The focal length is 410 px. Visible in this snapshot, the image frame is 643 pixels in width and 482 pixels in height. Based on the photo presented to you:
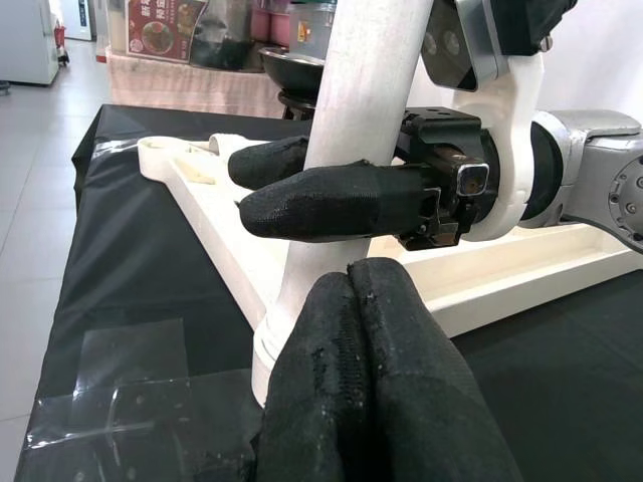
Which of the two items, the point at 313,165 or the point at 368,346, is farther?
the point at 313,165

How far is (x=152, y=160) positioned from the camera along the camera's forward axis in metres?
0.399

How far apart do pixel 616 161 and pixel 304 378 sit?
0.174m

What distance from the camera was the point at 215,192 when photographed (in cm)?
36.5

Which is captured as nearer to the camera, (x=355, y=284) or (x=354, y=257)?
(x=355, y=284)

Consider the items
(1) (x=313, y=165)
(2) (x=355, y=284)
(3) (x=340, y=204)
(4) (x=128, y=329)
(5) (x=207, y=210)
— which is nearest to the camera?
(2) (x=355, y=284)

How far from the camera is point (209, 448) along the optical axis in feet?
0.594

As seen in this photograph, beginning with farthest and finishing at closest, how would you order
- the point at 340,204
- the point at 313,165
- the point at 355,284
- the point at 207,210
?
the point at 207,210
the point at 313,165
the point at 340,204
the point at 355,284

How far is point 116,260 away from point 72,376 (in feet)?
0.346

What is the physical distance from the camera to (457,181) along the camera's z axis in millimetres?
138

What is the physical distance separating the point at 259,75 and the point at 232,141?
2.587 ft

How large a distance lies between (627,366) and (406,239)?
24.5 cm

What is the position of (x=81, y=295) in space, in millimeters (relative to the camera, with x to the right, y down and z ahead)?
(-153, 34, 253)

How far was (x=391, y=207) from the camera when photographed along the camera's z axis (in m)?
0.133

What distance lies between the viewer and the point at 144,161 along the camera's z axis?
1.320ft

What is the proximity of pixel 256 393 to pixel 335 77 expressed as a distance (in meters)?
0.154

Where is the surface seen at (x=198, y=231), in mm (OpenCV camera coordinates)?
(-102, -8, 328)

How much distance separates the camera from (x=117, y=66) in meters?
0.967

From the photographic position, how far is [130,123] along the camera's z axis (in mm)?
560

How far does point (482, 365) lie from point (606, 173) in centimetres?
14.2

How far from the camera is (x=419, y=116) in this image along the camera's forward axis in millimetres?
163

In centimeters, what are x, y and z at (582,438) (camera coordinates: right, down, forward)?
(14.4, 11.0, 22.7)

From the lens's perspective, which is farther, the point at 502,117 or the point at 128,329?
the point at 128,329
